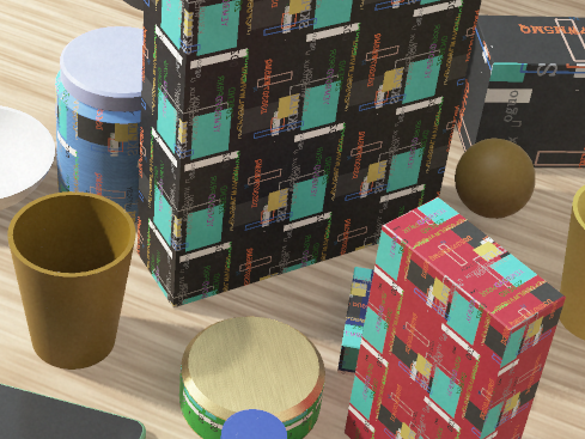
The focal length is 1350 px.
<question>What's the range from the camera to the ball at (494, 178), in centimeters?</question>
<answer>92.9 cm</answer>
<question>What depth does the camera see the point at (390, 152) at, in centimeters?</question>
<answer>88.0 cm</answer>
<question>Can you tell how far the can at (250, 377) is from the camera, in centimeters?</question>
<answer>78.7 cm</answer>
<question>What distance separates the point at (291, 358) from the camera, in centimeters?</question>
<answer>80.2 cm</answer>
<question>Tell me the distance from the camera to the point at (113, 126). (in centimeters)</question>
<answer>86.4 cm</answer>
<question>How far is it from the ball at (494, 178) over to the can at (250, 377), in centimeters?</question>
<answer>24.7 cm</answer>
<question>What is the distance between the camera and the point at (360, 267), in centimeters?</question>
<answer>91.7 cm</answer>
<question>From this vantage point, how far off is the point at (138, 248), in centimeters?</question>
<answer>90.2 cm</answer>
